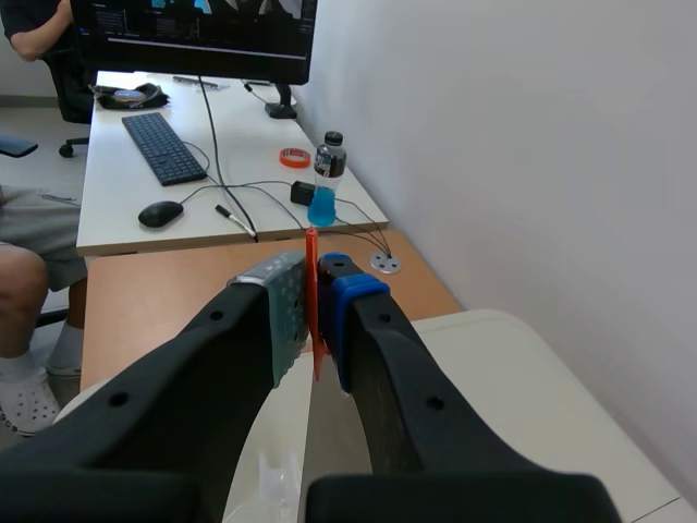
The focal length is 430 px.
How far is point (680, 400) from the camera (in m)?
0.528
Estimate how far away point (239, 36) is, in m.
1.166
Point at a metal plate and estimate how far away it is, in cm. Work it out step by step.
Pixel: (388, 266)
Endpoints: (370, 260), (401, 266)
Apparent size = sqrt((401 - 370)^2 + (266 - 260)^2) = 32 px
True size: about 7.2 cm
Distance from the camera = focal length * true size / apparent size = 430 * 7.2 / 32 = 96.8 cm
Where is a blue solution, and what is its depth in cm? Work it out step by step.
Pixel: (322, 211)
Endpoints: (321, 187), (321, 226)
Apparent size = 226 - 187 = 39 px
True size: about 9.2 cm
Distance from the camera = focal length * true size / apparent size = 430 * 9.2 / 39 = 101.4 cm
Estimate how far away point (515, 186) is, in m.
0.728
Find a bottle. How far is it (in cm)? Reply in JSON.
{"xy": [330, 158], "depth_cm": 92.3}
